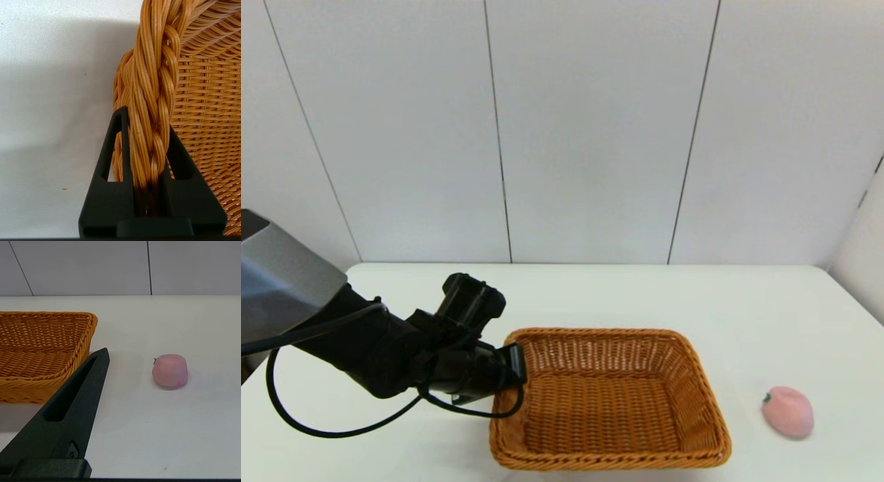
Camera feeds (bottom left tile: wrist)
1. gripper aperture needed for the peach at <169, 370>? Answer in millimetres.
65mm
